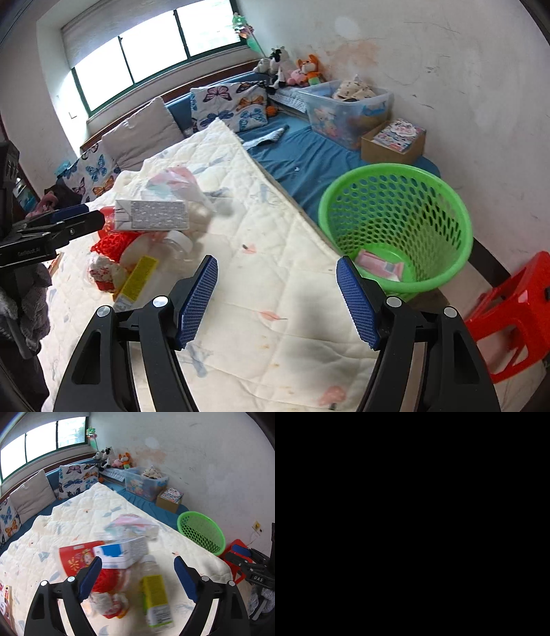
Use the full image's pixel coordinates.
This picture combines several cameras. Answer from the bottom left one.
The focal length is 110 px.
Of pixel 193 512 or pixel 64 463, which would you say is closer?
pixel 193 512

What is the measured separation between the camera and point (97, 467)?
126.3 cm

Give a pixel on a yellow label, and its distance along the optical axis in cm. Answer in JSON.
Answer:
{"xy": [155, 596], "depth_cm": 15.2}

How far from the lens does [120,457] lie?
118.5cm

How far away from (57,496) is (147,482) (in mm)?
1156

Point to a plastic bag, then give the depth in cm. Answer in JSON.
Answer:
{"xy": [132, 525], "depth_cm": 22.4}

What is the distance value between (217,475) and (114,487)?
1149mm

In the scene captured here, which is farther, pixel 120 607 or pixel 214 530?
pixel 214 530

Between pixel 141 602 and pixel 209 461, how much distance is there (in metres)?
1.07

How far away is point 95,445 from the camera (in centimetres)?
130.5

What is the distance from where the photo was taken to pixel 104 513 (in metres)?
0.38

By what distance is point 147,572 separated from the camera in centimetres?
19.1

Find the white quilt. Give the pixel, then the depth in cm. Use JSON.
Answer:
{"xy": [51, 524], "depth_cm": 31.1}

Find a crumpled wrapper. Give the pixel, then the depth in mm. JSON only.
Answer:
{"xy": [110, 585], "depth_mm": 163}

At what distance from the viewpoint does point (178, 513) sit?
929 millimetres

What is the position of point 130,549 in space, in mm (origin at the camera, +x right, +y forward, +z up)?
(-11, 171, -32)

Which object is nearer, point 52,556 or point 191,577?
point 191,577

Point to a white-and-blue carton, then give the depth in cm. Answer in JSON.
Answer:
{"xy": [120, 553], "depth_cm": 15.3}

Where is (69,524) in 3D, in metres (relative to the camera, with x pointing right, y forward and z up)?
(-0.241, 0.322, 0.018)

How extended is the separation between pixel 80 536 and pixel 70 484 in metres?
1.18

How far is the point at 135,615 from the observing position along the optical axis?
16.3 centimetres

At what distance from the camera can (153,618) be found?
12.3 centimetres

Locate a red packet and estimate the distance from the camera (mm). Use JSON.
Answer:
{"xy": [74, 560], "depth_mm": 169}
